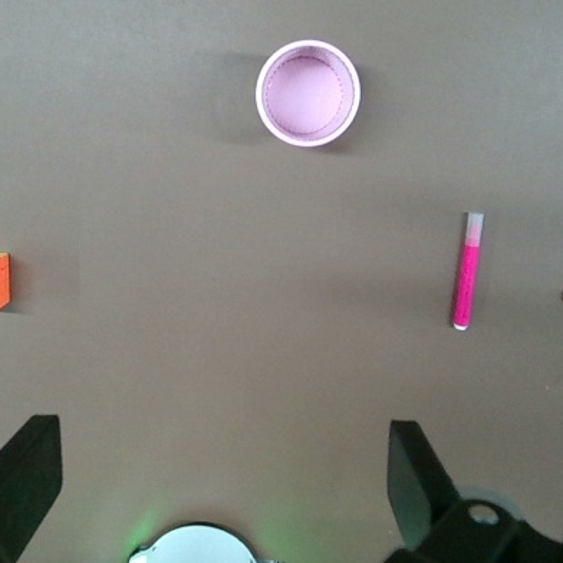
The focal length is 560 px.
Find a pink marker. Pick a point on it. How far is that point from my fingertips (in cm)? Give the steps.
Where the fingertips would meet: pixel (224, 453), depth ≈ 16.4 cm
Pink marker: pixel (474, 221), depth ≈ 59.4 cm
Forward = object depth - fingertip depth = 59.4 - 16.4 = 43.0 cm
Right of the fingertips ≈ 24.0 cm
Down from the fingertips ≈ -8.5 cm
Total distance = sqrt(forward^2 + right^2 + down^2) = sqrt(43.0^2 + 24.0^2 + (-8.5)^2) = 50.0 cm
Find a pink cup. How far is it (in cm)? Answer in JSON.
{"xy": [308, 86], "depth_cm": 56.6}
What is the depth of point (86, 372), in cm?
66.2
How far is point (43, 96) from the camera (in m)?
0.58
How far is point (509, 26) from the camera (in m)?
0.55
